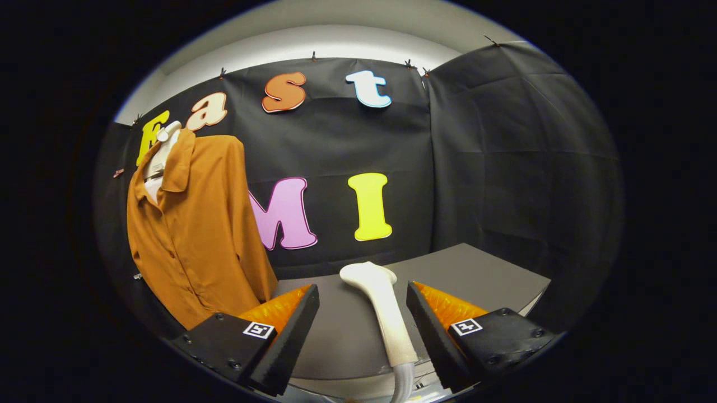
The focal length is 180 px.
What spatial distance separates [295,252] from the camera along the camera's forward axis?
2.359 ft

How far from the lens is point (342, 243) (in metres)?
0.78

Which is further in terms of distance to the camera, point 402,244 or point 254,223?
point 402,244

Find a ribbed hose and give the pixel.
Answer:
(403,383)

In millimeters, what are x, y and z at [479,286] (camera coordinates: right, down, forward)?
(222, 168, 267)

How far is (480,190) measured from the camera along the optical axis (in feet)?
2.35

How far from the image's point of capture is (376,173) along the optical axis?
796 mm

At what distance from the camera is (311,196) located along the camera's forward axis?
0.72m

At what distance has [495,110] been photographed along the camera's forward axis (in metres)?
0.55

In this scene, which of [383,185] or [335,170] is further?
[383,185]

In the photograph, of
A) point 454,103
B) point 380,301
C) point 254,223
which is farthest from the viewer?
point 454,103

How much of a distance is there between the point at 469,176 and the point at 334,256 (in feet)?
2.49

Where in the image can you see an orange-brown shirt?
(193, 224)

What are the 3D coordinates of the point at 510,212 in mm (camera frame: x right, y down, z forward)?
(621, 16, 587)

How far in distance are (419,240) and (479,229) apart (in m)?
0.33

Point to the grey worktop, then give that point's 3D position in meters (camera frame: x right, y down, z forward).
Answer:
(482, 269), at (0.261, 0.150, 0.317)

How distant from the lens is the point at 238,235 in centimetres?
26.0

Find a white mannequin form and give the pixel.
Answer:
(162, 151)

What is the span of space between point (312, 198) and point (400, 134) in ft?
1.78

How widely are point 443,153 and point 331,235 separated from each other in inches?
28.48

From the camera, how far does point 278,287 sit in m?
0.35
